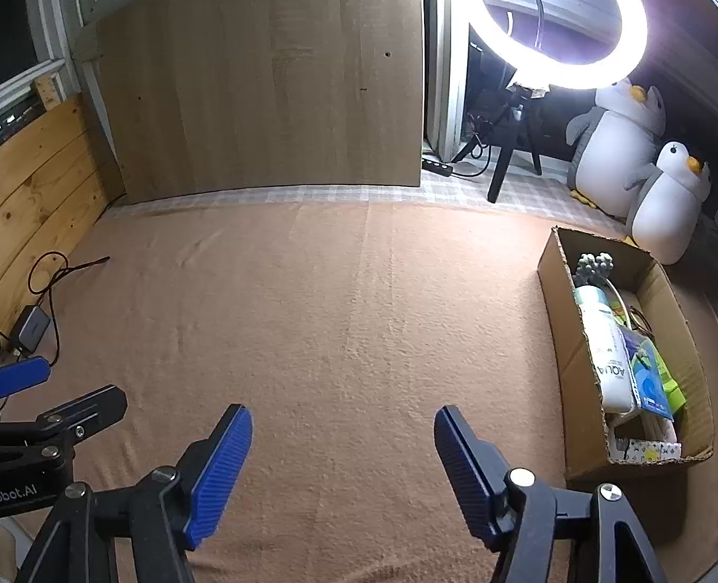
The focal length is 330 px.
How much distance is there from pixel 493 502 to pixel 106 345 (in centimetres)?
41.6

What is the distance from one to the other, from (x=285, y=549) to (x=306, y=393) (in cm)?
13.2

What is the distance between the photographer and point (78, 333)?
321 millimetres

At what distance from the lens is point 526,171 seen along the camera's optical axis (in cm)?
54.2

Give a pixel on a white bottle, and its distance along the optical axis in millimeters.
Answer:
(606,350), 216 millimeters

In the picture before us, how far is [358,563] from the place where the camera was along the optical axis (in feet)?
0.56

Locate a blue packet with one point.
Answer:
[649, 382]

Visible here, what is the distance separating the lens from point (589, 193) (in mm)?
464

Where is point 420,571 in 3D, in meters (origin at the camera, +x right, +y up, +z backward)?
(0.047, -0.191, -0.164)

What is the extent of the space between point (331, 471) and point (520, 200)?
470 mm

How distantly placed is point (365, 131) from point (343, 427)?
1.289 feet

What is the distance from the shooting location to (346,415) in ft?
0.82

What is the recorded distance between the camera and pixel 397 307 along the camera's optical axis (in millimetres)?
325

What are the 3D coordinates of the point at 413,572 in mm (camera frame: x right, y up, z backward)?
(42, -192, -164)

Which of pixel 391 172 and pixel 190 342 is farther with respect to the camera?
pixel 391 172

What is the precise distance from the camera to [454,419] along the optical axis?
0.315ft

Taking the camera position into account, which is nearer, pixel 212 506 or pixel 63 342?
pixel 212 506

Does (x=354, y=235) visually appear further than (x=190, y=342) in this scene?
Yes

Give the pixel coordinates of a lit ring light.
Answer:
(561, 19)

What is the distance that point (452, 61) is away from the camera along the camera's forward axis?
0.41 metres

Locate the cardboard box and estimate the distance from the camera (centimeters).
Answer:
(561, 350), 26.6 centimeters

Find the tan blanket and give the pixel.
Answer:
(340, 302)
